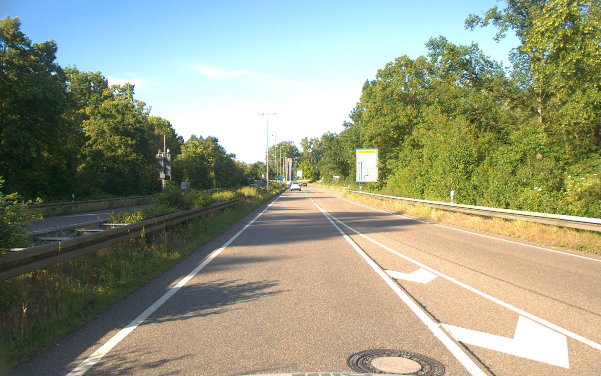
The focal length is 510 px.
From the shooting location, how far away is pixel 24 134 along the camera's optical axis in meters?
34.8

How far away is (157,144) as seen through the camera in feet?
205

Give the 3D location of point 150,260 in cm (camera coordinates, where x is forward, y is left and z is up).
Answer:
(979, 301, -140)

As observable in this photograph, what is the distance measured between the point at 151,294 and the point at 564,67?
35.7 metres

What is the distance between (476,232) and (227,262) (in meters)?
10.6

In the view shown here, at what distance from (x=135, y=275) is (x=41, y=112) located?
31.8m

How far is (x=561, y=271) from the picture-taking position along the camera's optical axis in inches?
378

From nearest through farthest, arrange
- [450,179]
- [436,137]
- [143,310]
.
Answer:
1. [143,310]
2. [450,179]
3. [436,137]

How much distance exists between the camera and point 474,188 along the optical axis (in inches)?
1157

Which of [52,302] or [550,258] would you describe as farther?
[550,258]

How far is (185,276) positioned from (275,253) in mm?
3250

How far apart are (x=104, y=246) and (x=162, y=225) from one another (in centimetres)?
382

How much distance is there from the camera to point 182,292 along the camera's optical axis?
24.2ft

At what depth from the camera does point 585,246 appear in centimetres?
1269

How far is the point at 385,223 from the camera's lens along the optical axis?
20715 millimetres

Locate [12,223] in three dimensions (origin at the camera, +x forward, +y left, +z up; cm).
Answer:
(551, 320, -40)

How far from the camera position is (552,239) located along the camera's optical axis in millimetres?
13906

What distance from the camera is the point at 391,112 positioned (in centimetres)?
4781

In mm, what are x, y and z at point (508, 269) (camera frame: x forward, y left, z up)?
(9713, -3897, -1542)

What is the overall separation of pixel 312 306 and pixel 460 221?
1461cm

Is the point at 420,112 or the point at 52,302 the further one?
the point at 420,112

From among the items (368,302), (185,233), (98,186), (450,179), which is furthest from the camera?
(98,186)

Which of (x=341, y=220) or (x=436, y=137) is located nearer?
(x=341, y=220)
